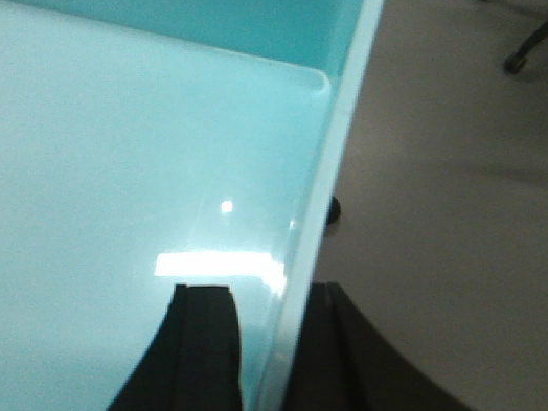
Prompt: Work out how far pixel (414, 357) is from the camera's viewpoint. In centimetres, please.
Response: Depth: 126.7 cm.

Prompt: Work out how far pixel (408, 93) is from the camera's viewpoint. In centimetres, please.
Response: Depth: 141.8 cm.

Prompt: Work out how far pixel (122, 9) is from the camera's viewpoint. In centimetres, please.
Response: Depth: 22.1 cm.

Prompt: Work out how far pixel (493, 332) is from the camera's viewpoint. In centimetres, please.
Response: Depth: 130.1 cm.

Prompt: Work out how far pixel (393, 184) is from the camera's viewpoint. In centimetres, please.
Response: Depth: 132.6 cm.

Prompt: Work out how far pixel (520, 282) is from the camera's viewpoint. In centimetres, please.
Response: Depth: 128.1 cm.

